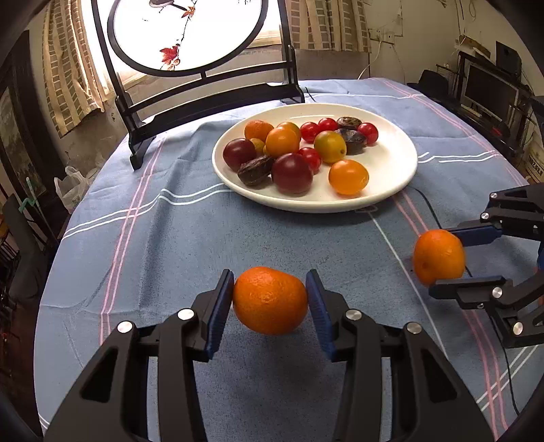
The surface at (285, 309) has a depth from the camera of 0.10 metres.
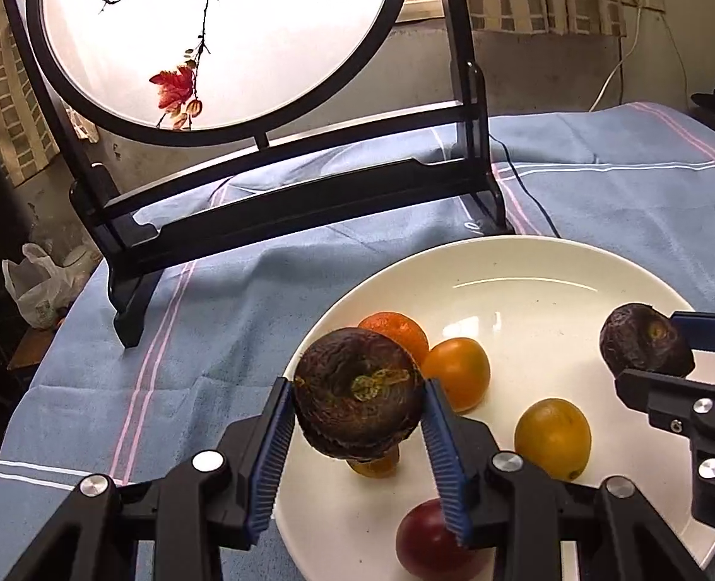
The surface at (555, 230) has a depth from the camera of 0.30 metres.
